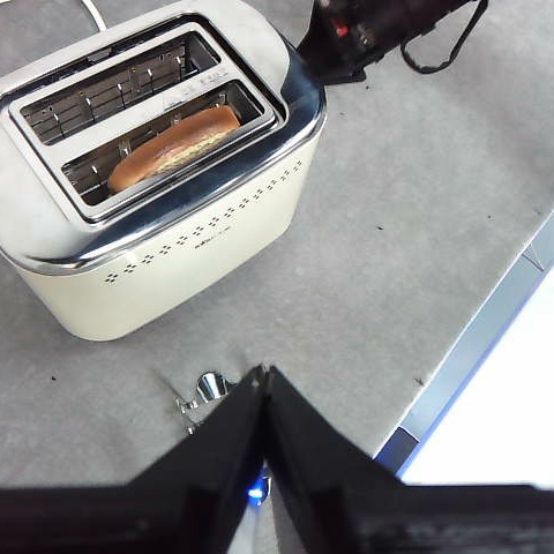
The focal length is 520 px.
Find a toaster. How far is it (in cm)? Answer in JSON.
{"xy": [32, 144], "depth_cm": 33.4}
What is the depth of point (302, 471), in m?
0.081
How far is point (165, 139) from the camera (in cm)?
34.6
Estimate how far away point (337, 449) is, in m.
0.089
